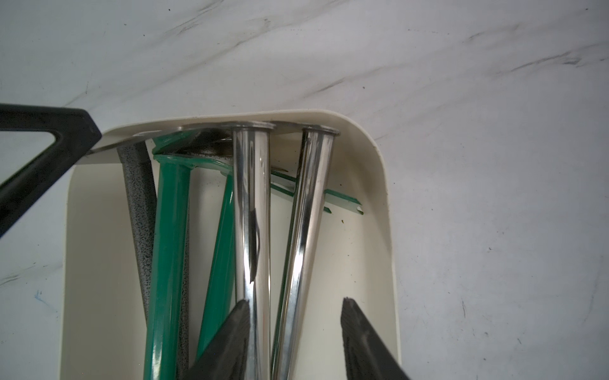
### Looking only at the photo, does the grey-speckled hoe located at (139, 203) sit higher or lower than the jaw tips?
higher

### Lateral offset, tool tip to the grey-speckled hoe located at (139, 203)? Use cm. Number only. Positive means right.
-14.0

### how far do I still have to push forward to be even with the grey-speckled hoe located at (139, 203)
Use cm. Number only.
9.9

